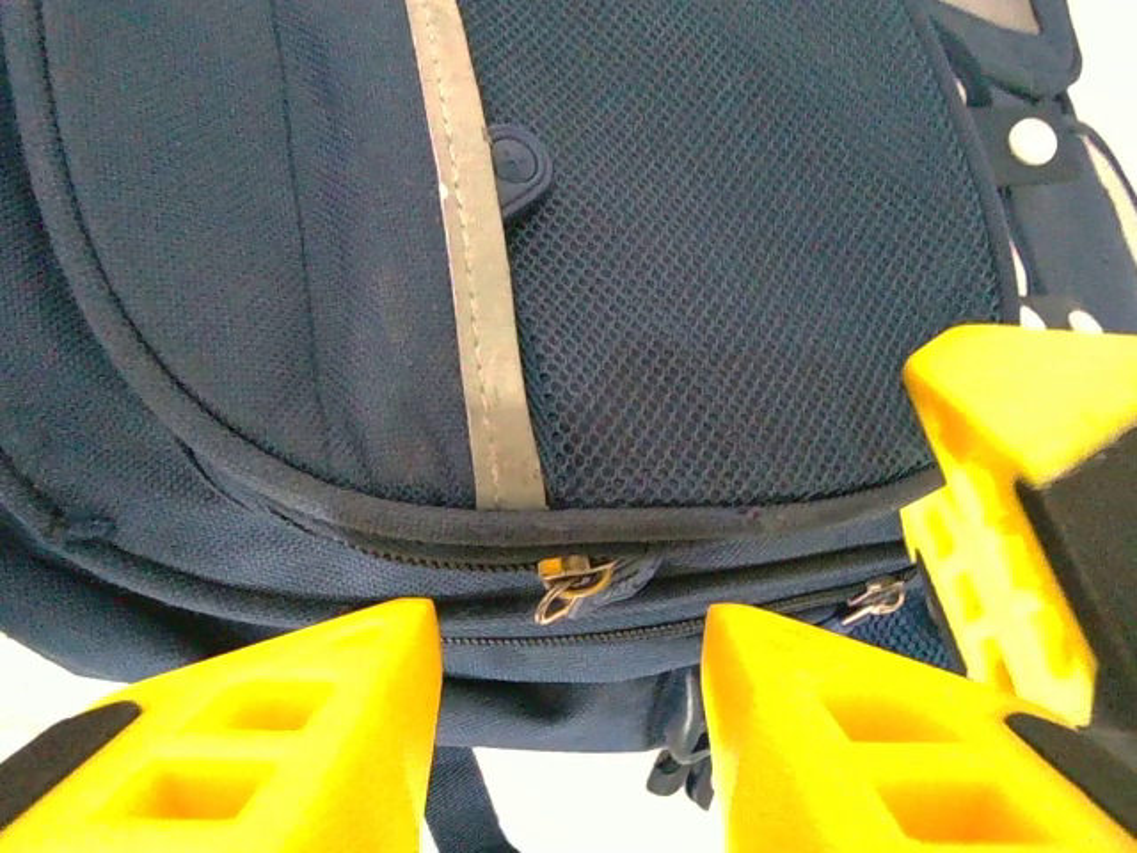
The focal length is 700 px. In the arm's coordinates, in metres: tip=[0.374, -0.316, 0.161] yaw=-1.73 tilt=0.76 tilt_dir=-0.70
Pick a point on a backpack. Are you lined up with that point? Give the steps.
Backpack: pixel (516, 311)
Going straight down, the gripper lands at: (502, 610)
Error right in the image ≈ -0.003 m
Error up in the image ≈ 0.050 m
Image right, in the arm's axes = (cos(yaw), sin(yaw)) = (cos(-1.73), sin(-1.73)) = (-0.159, -0.987)
Image up, in the arm's axes = (-sin(yaw), cos(yaw)) = (0.987, -0.159)
Move = error right × image right + error up × image up = -0.003 × (-0.159, -0.987) + 0.050 × (0.987, -0.159) = (0.050, -0.005) m
New position = tip + move = (0.374, -0.316) + (0.050, -0.005) = (0.424, -0.321) m
Length of the move = √(0.050² + (-0.005)²) = 0.050 m
Lined up (within 0.02 m)? 0.050 ≥ 0.02, so no
